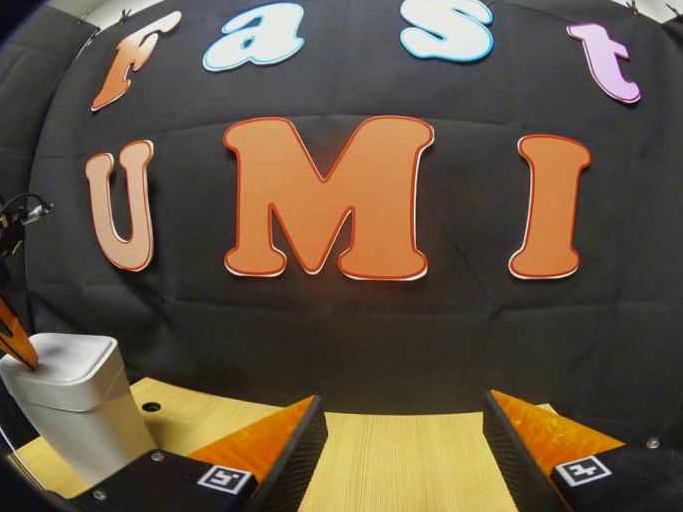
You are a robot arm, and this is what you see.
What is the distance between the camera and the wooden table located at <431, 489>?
The camera is 389 millimeters from the wooden table located at <431, 489>.
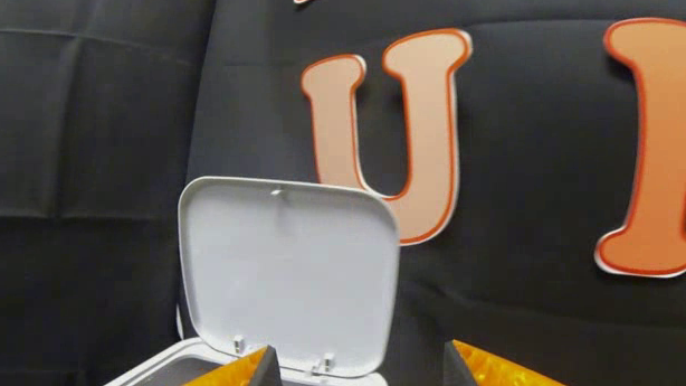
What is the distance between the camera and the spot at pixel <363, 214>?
The camera is 272 millimeters from the spot at pixel <363, 214>.
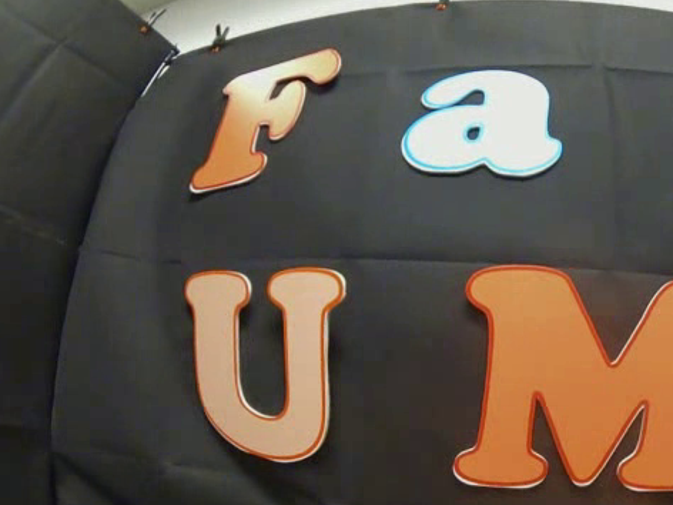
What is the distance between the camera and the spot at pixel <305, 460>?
The camera is 616 millimeters from the spot at pixel <305, 460>.
